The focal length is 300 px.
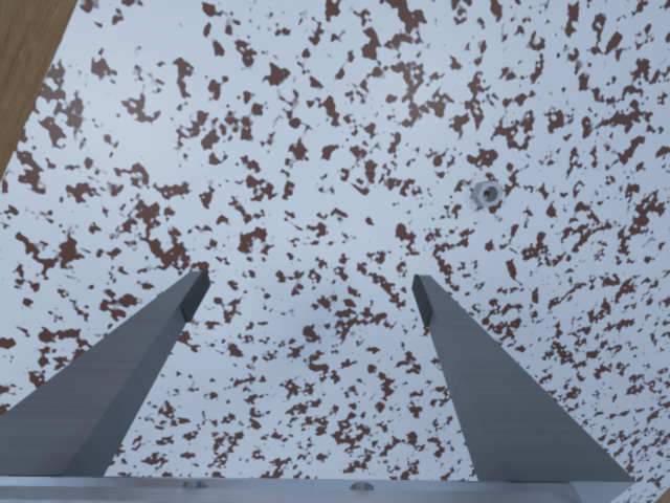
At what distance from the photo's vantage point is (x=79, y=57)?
15.7 cm

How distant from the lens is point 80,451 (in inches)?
2.93

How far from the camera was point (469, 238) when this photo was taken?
0.214 metres

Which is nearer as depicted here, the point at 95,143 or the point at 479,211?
the point at 95,143

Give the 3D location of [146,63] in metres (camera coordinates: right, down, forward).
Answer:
(-0.103, -0.102, 0.162)

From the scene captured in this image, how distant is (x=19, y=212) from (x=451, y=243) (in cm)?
27.0

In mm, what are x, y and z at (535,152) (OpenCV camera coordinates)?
(137, -68, 204)

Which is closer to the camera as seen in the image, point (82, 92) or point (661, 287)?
point (82, 92)

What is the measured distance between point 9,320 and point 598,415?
1.554 ft

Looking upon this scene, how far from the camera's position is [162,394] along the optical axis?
215 mm

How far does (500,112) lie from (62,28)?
1011 millimetres

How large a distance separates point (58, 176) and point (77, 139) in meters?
0.025

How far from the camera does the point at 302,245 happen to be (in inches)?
7.85

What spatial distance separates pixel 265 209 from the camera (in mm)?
190

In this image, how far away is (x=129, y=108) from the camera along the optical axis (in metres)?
0.166

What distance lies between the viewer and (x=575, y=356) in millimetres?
257
